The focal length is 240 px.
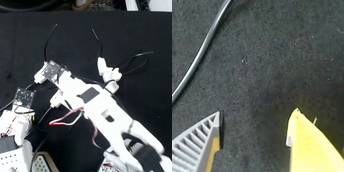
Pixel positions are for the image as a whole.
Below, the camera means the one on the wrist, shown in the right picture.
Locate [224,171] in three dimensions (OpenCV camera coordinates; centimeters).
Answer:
(-2.2, 5.6, 15.3)

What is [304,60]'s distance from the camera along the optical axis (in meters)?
0.15

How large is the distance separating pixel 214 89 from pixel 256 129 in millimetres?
39

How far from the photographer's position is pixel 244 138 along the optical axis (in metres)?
0.15

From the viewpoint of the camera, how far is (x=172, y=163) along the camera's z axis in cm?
8.9

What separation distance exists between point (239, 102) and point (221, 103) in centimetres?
1.3

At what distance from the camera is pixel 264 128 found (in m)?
0.15

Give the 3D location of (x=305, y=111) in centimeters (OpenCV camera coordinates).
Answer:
(2.8, 1.5, 14.6)

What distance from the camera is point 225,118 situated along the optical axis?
0.514 feet

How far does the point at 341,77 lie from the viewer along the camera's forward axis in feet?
0.47

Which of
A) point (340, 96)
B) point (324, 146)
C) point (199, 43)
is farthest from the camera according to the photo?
point (199, 43)

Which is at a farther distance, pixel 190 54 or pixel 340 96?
pixel 190 54

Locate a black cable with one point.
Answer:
(195,65)

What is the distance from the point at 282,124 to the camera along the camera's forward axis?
0.15 meters

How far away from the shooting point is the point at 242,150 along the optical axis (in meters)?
0.15

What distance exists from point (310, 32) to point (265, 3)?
0.04m

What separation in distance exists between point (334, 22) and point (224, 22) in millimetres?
72

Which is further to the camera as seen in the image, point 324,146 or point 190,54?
point 190,54
